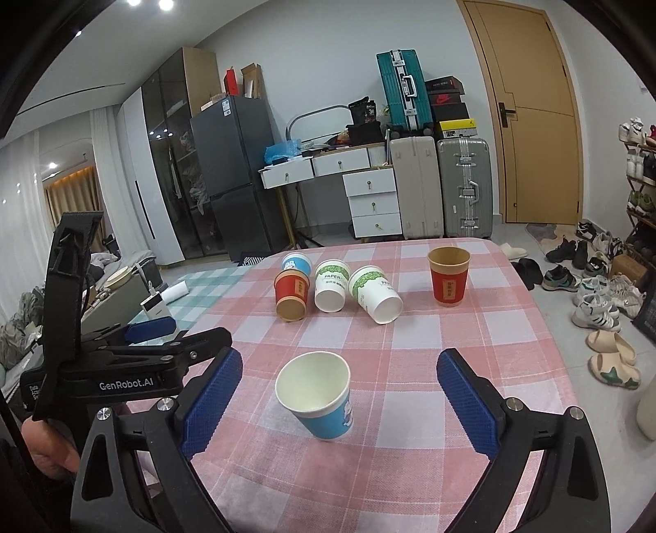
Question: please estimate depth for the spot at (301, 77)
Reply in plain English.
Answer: The spot at (301, 77) is at a depth of 186 cm.

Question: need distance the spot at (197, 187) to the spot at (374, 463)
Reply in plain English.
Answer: From the spot at (197, 187) to the spot at (374, 463) it is 303 cm.

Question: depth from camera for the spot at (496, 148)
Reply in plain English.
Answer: Measured from the camera, the spot at (496, 148) is 176 cm away.

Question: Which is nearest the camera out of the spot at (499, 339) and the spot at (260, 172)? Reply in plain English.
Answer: The nearer to the camera, of the spot at (499, 339) and the spot at (260, 172), is the spot at (499, 339).

